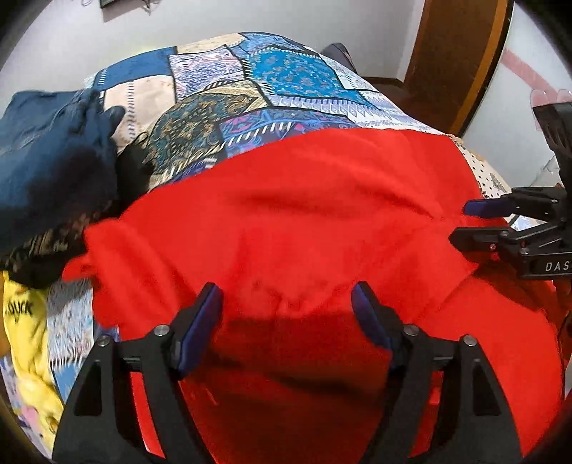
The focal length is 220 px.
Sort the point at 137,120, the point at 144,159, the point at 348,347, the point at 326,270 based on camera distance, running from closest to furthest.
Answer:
the point at 348,347, the point at 326,270, the point at 144,159, the point at 137,120

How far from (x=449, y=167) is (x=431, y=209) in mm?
106

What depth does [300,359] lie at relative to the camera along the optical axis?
98 millimetres

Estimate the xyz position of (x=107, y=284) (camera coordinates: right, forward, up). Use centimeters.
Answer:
(-10.9, 9.8, -3.3)

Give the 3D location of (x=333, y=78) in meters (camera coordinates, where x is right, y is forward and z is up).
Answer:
(0.112, 0.420, 0.359)

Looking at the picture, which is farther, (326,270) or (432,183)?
(432,183)

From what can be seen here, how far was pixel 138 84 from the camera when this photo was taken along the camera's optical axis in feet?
1.05

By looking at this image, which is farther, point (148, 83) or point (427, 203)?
point (148, 83)

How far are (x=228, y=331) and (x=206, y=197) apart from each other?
0.09 m

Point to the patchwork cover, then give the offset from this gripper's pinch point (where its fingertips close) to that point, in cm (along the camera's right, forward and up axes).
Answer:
(279, 71), offset (-1.3, 23.9, 36.4)

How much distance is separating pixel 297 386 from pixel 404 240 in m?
0.11

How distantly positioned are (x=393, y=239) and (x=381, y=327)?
78 millimetres

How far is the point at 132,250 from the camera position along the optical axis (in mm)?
114

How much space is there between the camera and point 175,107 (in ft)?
0.91

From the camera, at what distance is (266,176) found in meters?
0.15

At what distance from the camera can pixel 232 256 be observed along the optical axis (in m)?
0.13

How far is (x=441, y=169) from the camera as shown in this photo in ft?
0.65

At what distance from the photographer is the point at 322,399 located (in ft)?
0.29
